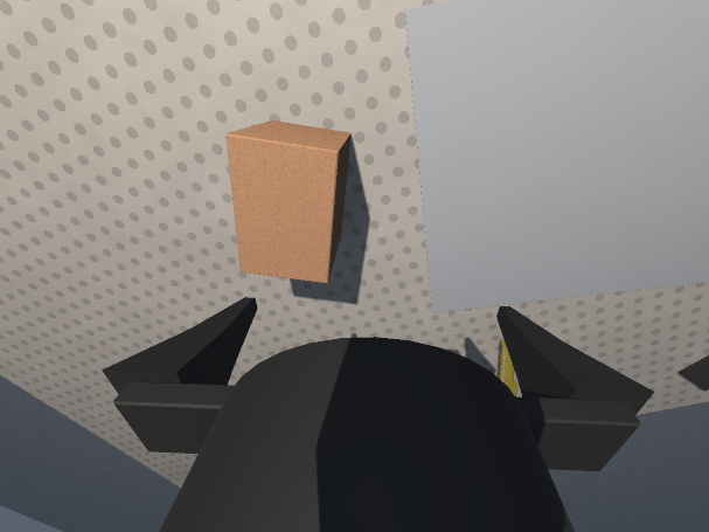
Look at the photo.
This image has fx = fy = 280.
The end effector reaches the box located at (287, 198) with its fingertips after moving 53 millimetres to the left, 20 millimetres up and 69 millimetres forward.
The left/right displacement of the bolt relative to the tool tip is 143 millimetres to the right.
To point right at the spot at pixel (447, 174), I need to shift 54 millimetres to the right and 15 millimetres up.
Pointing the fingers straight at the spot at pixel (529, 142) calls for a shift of 112 millimetres to the right and 40 millimetres up.
